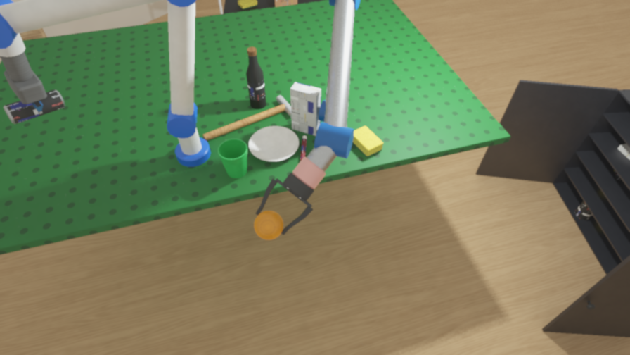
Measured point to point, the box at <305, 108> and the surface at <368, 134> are 0.2 metres apart.
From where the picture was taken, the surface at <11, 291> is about 1.9 metres away.
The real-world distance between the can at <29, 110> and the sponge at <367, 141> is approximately 1.0 metres.
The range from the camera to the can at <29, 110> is 1.1 metres.
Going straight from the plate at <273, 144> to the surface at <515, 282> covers 1.4 metres.
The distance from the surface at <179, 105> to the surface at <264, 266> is 1.1 metres.
